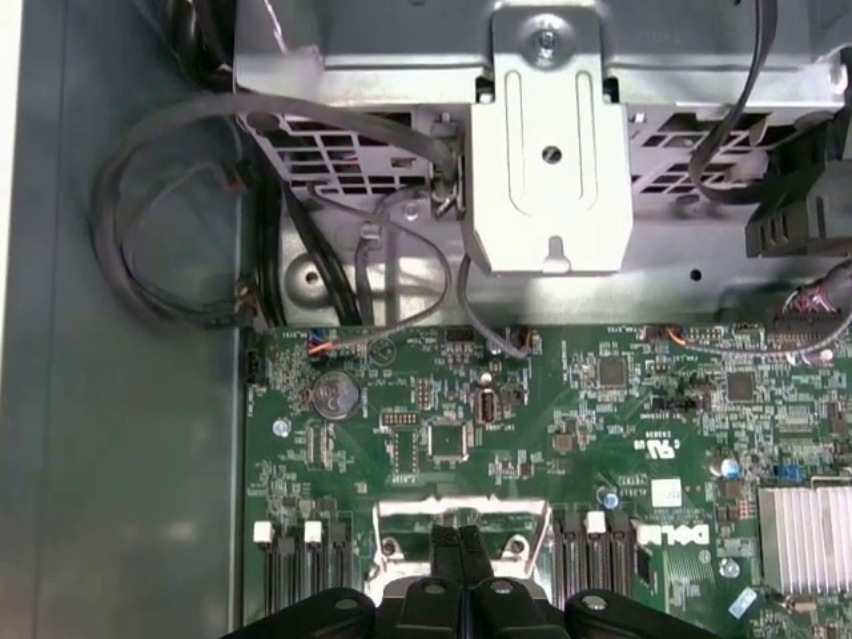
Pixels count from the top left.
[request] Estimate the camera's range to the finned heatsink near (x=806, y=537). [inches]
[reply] Depth: 8.7 in.
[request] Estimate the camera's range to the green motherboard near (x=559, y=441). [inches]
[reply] Depth: 9.1 in.
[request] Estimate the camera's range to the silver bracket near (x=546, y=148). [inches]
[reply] Depth: 6.4 in.
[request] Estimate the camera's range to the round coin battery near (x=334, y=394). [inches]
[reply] Depth: 8.9 in.
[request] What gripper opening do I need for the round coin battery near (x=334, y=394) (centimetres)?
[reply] I'd estimate 2.1 cm.
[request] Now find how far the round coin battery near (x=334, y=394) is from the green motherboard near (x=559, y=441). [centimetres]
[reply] About 10.0 cm apart.
